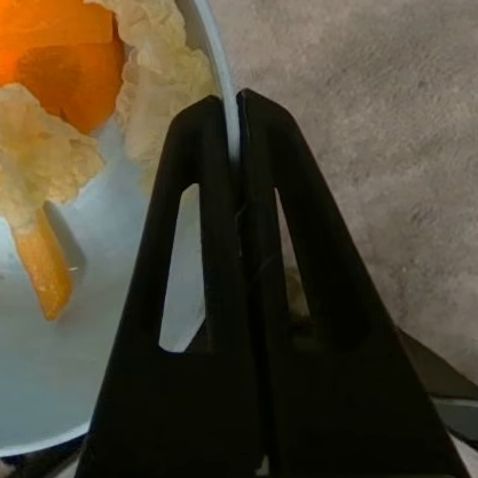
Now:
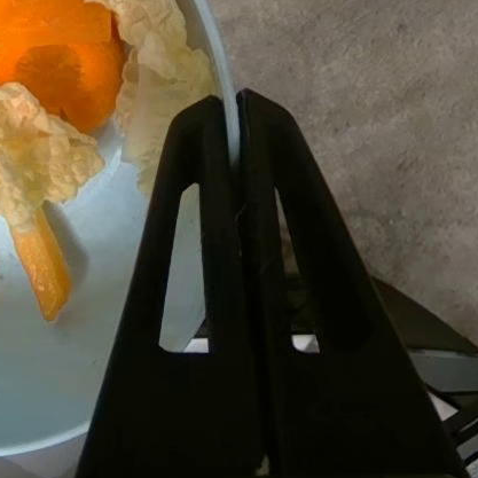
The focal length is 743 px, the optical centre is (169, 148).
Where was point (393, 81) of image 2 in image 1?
[412, 135]
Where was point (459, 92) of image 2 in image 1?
[473, 147]
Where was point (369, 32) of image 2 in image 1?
[392, 88]
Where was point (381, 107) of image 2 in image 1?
[399, 159]
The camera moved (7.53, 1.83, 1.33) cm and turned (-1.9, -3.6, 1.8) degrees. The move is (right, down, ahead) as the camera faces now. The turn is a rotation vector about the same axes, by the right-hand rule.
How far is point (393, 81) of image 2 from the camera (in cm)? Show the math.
Same point in image 1: (412, 135)
Lens distortion: small
Corrected for the turn = (412, 135) rotated by (1.9, 3.6, -1.8) degrees = (464, 101)
Disparity in x = 464 - 393 = 71 px
Pixels from centre = 464 - 169 = 295 px
Depth = (focal length × move right - pixels from centre × move ahead) / disparity = (743 × 7.53 - 295 × 1.33) / 71 = (5594.79 - 392.35) / 71 = 5202.44 / 71 = 73.3 cm
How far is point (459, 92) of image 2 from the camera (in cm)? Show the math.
Same point in image 1: (473, 147)
Lens distortion: small
Corrected for the turn = (473, 147) rotated by (1.9, 3.6, -1.8) degrees = (529, 111)
Disparity in x = 529 - 459 = 70 px
Pixels from centre = 529 - 169 = 360 px
Depth = (focal length × move right - pixels from centre × move ahead) / disparity = (743 × 7.53 - 360 × 1.33) / 70 = (5594.79 - 478.8) / 70 = 5115.99 / 70 = 73.1 cm
